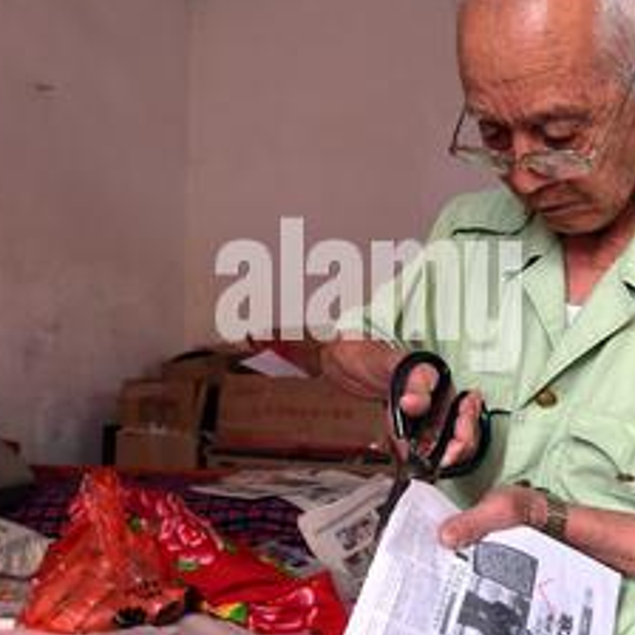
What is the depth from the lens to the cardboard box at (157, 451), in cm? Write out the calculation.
Edge pixels: (114, 448), (200, 448)
Physical size parallel to the image plane ≈ 30.0 cm
Size in the image = 200 - 114 = 86 px
Focal length ≈ 890 px
Distance = focal length * physical size / size in the image = 890 * 30.0 / 86 = 310.5 cm
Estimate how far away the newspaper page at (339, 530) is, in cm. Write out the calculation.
Edge pixels: (384, 475), (346, 600)
Physical size parallel to the image plane ≈ 22.1 cm
Size in the image = sqrt((384 - 346)^2 + (600 - 475)^2) = 131 px
Distance = focal length * physical size / size in the image = 890 * 22.1 / 131 = 150.1 cm
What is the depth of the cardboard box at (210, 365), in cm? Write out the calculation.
Edge pixels: (161, 364), (240, 364)
Physical size parallel to the image plane ≈ 30.8 cm
Size in the image = 240 - 161 = 79 px
Distance = focal length * physical size / size in the image = 890 * 30.8 / 79 = 347.0 cm
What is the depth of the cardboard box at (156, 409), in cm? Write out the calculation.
Edge pixels: (117, 401), (204, 406)
Physical size parallel to the image plane ≈ 31.7 cm
Size in the image = sqrt((204 - 117)^2 + (406 - 401)^2) = 87 px
Distance = focal length * physical size / size in the image = 890 * 31.7 / 87 = 324.3 cm
